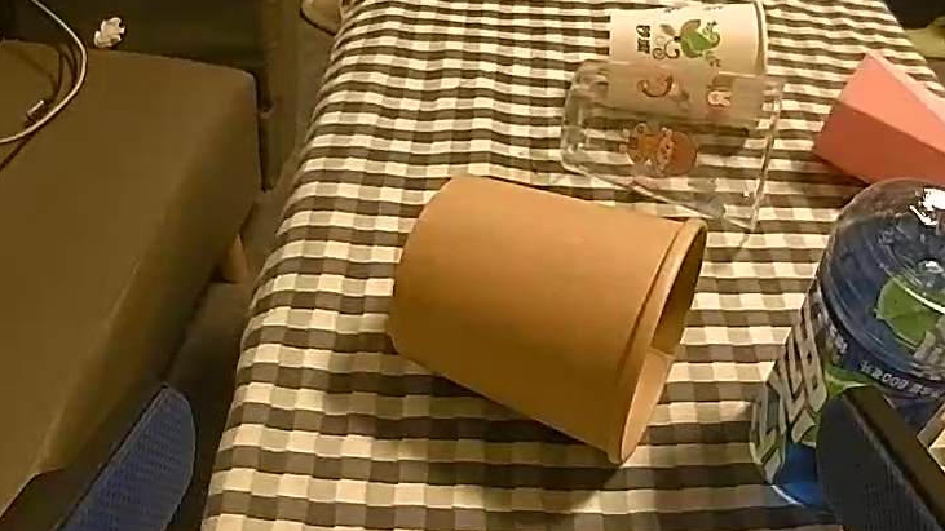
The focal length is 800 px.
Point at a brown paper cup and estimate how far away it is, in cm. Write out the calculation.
Pixel: (550, 304)
Endpoints: (505, 407), (571, 196)
Apparent size = √((571 − 505)² + (407 − 196)²) = 221 px
Physical size ≈ 7.3 cm
Depth = focal length × physical size ÷ apparent size = 800 × 7.3 ÷ 221 = 26.4 cm
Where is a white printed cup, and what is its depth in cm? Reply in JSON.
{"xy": [689, 41], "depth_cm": 39.8}
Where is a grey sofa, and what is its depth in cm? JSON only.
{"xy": [16, 297], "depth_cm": 56.5}
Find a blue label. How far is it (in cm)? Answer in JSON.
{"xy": [900, 332], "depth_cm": 20.5}
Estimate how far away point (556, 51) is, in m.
0.481
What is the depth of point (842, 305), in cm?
21.7
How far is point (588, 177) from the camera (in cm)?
39.5
